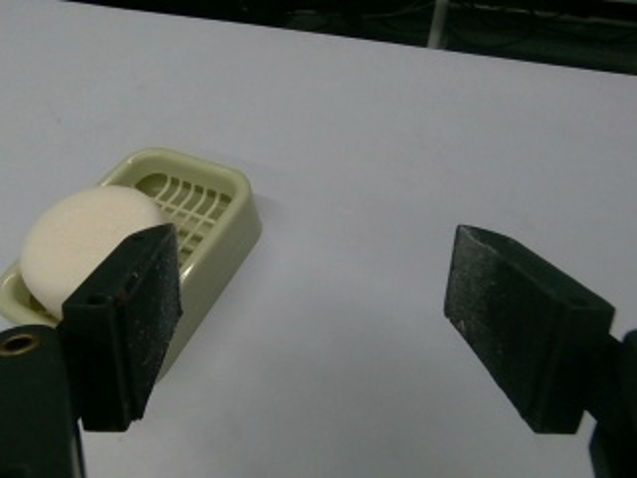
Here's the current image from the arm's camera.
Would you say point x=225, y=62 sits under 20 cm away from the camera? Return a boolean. False
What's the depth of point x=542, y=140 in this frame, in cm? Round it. Approx. 29 cm.
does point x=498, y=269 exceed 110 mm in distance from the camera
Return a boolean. False
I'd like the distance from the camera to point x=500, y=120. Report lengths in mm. Approx. 302 mm.
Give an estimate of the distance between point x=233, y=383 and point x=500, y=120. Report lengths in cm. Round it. Approx. 24 cm.
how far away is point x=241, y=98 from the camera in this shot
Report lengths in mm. Approx. 329 mm.
